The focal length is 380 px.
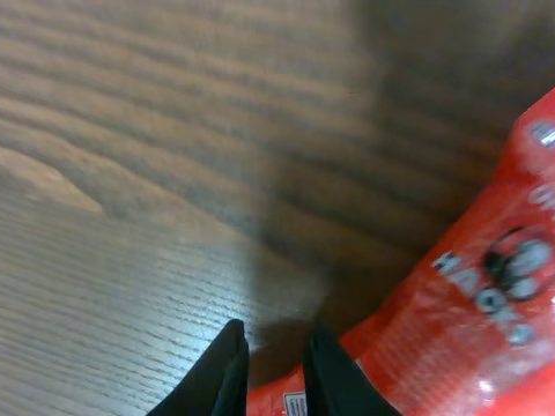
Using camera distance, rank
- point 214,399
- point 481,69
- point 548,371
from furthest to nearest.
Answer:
point 481,69, point 548,371, point 214,399

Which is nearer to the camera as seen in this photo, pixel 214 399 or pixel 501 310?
pixel 214 399

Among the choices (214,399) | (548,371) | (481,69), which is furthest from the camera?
(481,69)

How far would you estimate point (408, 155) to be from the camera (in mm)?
136

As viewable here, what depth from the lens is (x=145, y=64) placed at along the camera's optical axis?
0.148m

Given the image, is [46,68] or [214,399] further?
[46,68]

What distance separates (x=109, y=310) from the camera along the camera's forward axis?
0.146 metres

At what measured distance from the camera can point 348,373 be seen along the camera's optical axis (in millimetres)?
67

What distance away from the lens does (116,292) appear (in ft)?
0.479

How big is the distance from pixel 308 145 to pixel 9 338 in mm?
143

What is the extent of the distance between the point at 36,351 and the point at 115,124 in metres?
0.097

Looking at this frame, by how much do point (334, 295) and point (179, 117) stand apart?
90 mm

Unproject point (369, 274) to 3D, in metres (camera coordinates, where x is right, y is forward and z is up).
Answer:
(0.033, 0.136, -0.024)

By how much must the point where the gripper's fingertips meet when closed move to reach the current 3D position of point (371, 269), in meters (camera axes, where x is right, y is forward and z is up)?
(0.037, 0.041, 0.011)

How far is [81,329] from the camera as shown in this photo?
5.77 inches

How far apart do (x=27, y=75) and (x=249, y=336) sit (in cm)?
14.0

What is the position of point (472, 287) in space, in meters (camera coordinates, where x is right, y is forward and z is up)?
(0.051, 0.098, -0.021)

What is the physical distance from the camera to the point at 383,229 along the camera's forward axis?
0.136 m

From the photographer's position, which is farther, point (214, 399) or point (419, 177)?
point (419, 177)

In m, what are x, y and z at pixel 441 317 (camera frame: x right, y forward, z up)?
(0.043, 0.100, -0.029)

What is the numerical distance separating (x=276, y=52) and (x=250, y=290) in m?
0.091

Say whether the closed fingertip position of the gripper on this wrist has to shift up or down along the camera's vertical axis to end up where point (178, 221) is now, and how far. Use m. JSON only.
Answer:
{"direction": "up", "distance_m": 0.029}

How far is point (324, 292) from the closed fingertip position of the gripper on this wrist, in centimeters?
4.7

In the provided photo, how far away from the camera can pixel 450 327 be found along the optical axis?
0.099m

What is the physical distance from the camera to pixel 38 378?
148 mm

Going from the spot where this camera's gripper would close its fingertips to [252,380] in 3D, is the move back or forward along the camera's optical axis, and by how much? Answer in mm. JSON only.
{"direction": "forward", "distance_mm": 44}

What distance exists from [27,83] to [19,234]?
6.3cm
